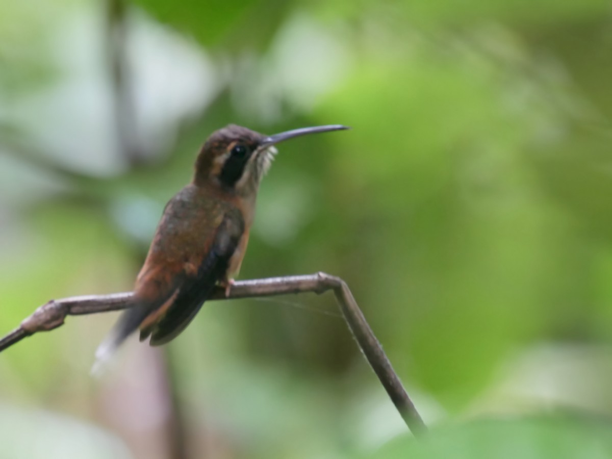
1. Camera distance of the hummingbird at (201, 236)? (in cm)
Approximately 27.6 cm.
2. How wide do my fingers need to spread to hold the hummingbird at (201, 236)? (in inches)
It's about 0.9 in across.
